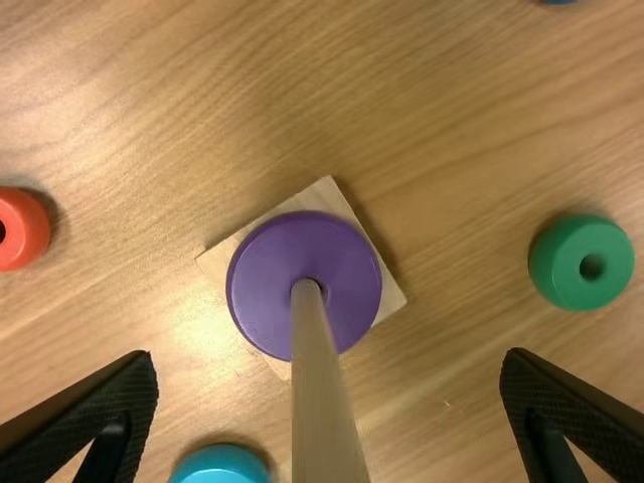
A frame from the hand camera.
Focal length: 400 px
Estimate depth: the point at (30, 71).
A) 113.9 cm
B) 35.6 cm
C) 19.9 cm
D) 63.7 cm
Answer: C
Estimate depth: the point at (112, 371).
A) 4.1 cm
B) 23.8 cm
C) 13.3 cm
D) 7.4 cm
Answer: D
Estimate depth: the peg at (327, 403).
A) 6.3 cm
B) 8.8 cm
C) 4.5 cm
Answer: B
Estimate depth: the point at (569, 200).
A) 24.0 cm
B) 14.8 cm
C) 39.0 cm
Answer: A
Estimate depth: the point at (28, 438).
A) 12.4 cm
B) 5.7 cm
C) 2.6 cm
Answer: B
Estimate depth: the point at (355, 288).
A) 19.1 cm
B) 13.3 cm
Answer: A
